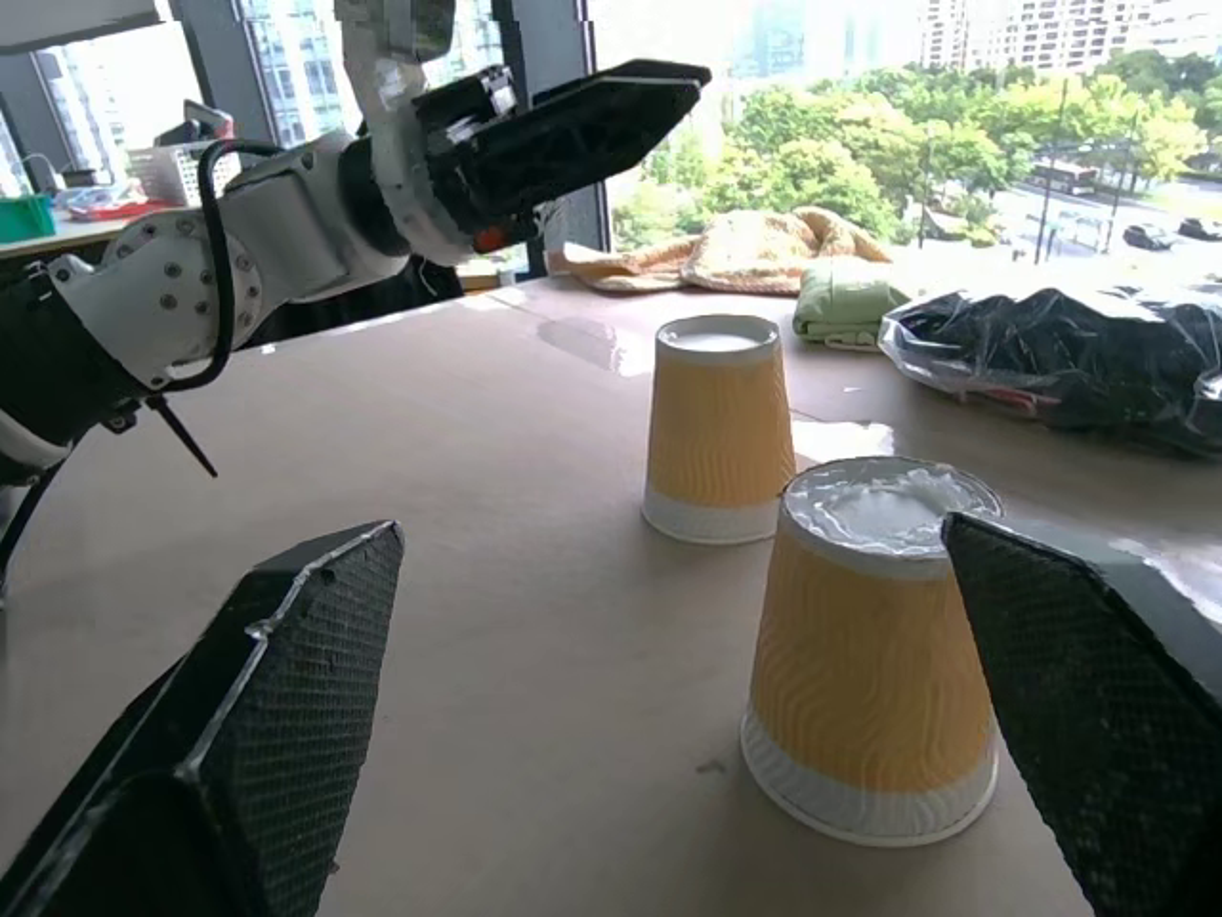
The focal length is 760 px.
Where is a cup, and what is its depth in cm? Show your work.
Pixel: (718, 421)
Opposite edges: (713, 544), (731, 315)
Apparent span = √((731 - 713)² + (544 - 315)²) = 230 px
Physical span ≈ 10.0 cm
Depth = focal length × physical span / apparent span = 760 × 10.0 / 230 = 33.0 cm
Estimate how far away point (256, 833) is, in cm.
6.3
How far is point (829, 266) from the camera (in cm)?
56.4
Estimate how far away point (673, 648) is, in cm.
27.1
